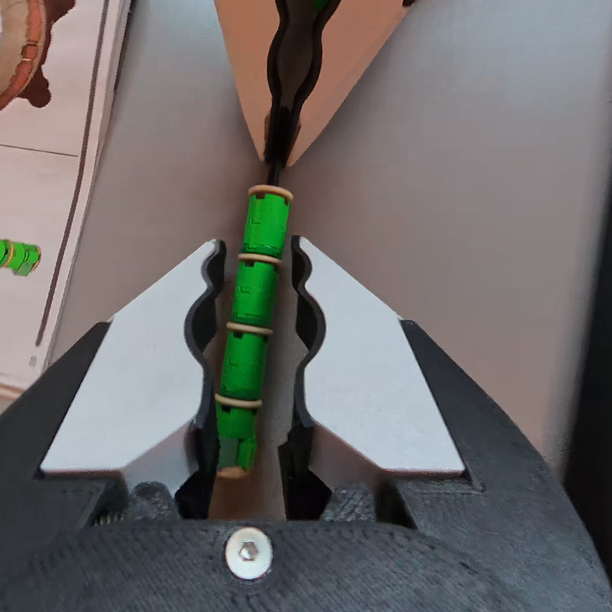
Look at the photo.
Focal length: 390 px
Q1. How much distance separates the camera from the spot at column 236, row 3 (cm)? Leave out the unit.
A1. 11.5

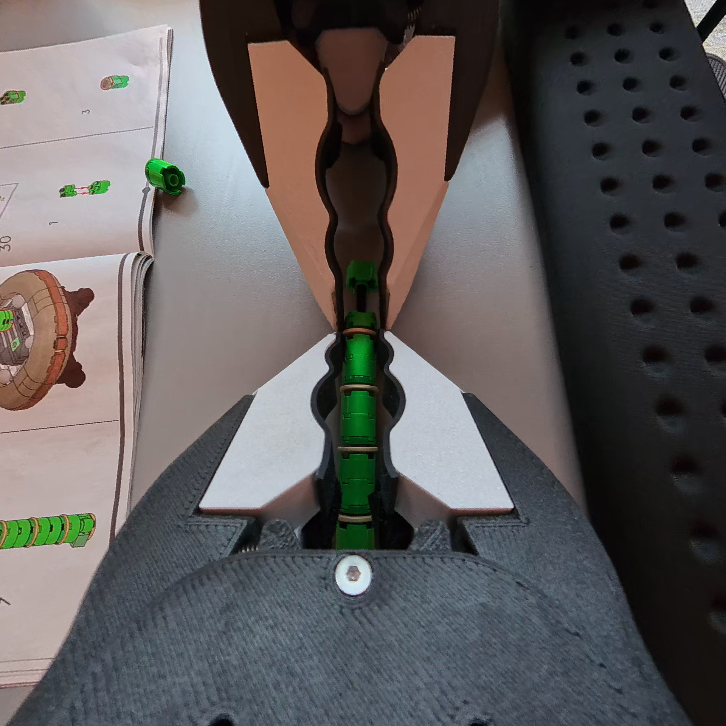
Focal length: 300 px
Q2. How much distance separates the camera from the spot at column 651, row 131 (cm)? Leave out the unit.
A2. 15.3

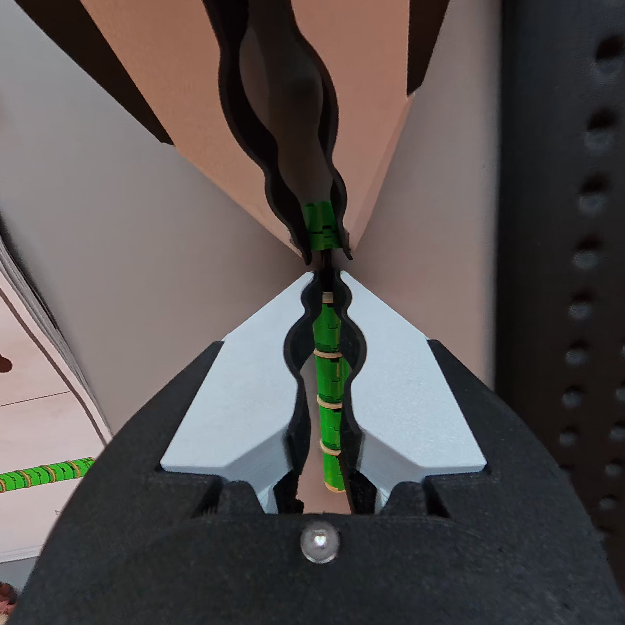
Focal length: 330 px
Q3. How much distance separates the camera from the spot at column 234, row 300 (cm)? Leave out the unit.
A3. 15.9

